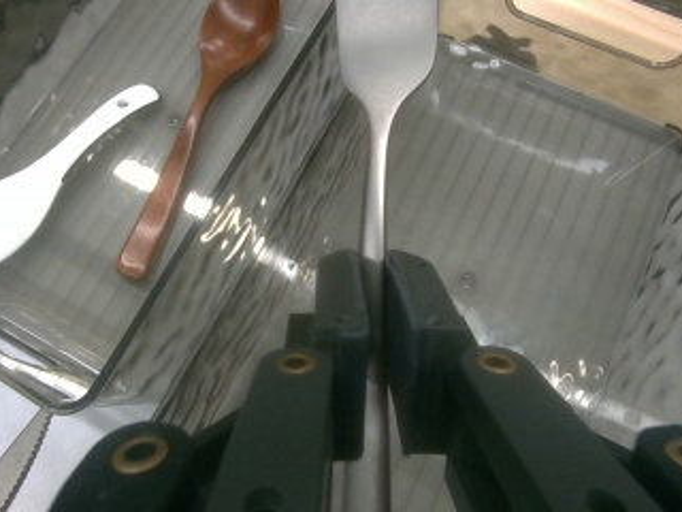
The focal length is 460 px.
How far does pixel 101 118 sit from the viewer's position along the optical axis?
233mm

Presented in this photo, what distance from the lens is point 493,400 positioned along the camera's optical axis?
6.1 centimetres

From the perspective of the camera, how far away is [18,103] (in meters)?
0.251

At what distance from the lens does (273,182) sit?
184 mm

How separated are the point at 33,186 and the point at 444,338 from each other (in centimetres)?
23.1

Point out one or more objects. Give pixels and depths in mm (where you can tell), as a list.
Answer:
- silver fork [380,118]
- brown spoon [188,129]: 236 mm
- white spoon [15,214]: 219 mm

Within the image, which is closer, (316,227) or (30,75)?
(316,227)

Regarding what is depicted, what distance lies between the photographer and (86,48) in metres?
0.263

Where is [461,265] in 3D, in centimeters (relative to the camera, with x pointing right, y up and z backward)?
(5.9, -0.5, -22.9)

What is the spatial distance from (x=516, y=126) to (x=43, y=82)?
0.264 meters

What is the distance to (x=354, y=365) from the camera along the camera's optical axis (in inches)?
2.89

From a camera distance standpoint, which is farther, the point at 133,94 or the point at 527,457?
the point at 133,94

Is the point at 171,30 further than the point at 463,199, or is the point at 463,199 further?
the point at 171,30

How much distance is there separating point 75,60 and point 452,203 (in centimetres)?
22.7

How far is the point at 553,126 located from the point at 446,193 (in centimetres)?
7.1

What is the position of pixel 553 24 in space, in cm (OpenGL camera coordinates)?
(10.5, 11.5, -23.1)

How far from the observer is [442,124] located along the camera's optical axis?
9.87 inches

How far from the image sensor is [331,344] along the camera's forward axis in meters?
0.073
